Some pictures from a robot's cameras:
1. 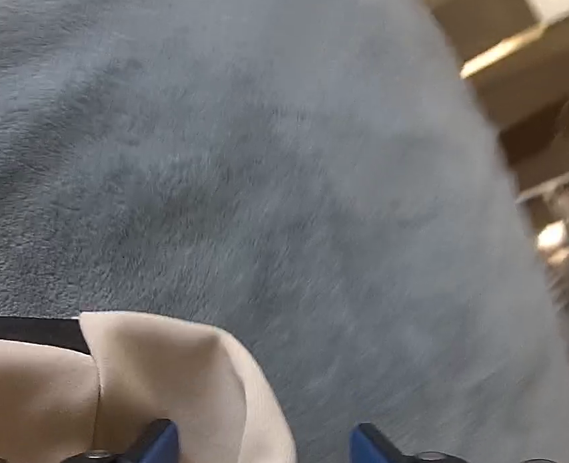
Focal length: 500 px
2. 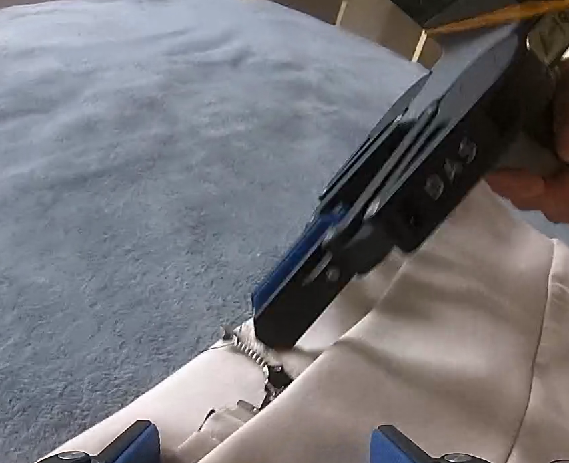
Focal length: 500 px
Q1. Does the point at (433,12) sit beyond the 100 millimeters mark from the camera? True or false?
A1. True.

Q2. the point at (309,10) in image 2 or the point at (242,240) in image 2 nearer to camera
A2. Should be the point at (242,240) in image 2.

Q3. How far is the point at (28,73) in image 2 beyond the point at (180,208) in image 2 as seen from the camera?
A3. 131 millimeters.

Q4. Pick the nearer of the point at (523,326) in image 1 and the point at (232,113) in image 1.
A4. the point at (232,113) in image 1

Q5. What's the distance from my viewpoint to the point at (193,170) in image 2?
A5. The point at (193,170) in image 2 sits about 346 millimeters away.

